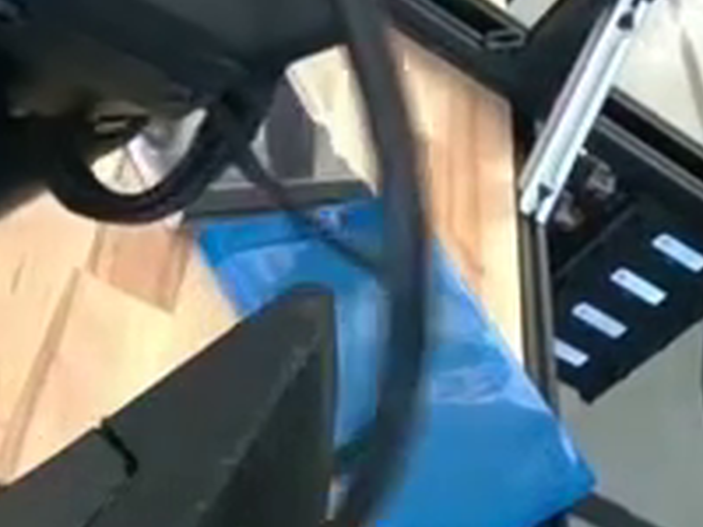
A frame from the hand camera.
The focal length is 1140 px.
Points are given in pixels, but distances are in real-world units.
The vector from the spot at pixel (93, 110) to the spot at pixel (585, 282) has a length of 0.729 metres.
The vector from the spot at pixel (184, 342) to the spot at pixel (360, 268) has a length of 0.117 metres.
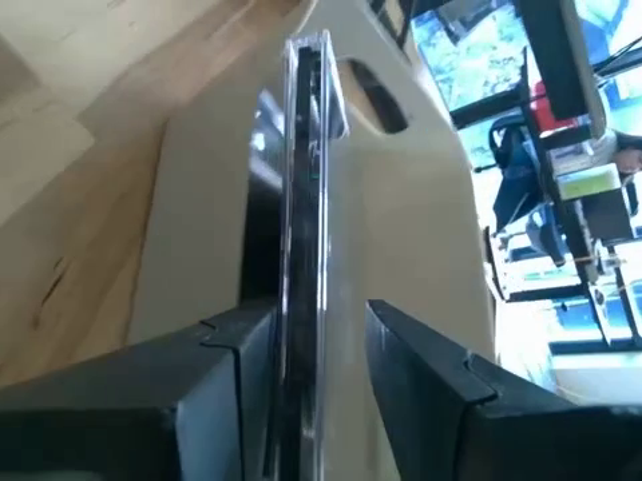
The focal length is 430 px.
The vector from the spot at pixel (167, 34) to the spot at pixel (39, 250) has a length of 0.107 metres.
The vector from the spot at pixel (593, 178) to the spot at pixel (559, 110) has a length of 1.399 metres.
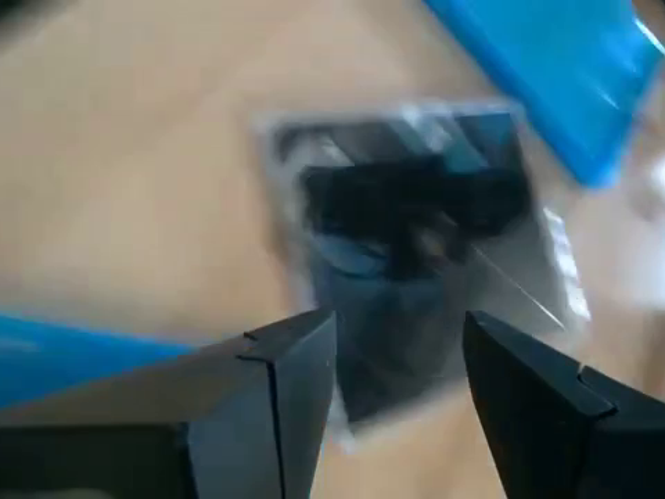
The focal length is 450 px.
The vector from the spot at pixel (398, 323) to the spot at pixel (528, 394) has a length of 0.104 metres.
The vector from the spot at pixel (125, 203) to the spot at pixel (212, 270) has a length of 0.034 metres.
